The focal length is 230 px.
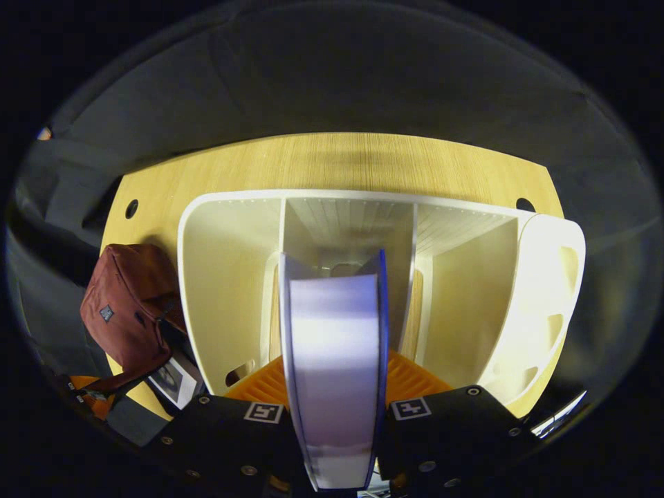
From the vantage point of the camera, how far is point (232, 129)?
28.8cm

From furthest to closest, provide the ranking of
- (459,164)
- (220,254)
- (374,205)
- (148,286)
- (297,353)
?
(459,164) → (148,286) → (220,254) → (374,205) → (297,353)

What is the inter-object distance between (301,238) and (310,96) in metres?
0.196

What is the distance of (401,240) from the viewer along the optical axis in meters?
0.150

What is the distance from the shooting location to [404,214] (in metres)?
0.142

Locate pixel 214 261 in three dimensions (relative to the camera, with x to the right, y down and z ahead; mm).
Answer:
(-109, 13, 188)

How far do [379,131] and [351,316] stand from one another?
372 millimetres

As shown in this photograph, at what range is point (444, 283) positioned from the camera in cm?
24.9

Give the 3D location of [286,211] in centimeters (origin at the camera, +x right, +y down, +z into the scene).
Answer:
(-2.8, -2.6, 13.5)

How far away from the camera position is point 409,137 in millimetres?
340

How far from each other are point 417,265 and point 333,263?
0.374ft

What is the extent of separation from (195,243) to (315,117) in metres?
0.255

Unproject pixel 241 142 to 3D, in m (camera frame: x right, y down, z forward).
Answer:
(-0.171, -0.231, 0.358)

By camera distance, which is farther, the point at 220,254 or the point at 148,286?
the point at 148,286

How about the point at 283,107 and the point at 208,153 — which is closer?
the point at 283,107

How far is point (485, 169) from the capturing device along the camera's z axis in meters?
0.320

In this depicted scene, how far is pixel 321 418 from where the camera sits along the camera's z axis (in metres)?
0.064

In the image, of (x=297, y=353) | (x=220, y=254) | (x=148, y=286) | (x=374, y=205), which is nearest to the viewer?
(x=297, y=353)

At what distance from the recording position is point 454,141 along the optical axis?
1.084ft

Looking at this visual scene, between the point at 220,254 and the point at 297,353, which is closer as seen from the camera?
the point at 297,353

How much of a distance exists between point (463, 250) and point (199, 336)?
10.79 inches

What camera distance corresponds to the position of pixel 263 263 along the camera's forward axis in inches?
11.70

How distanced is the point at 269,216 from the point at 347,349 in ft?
0.414
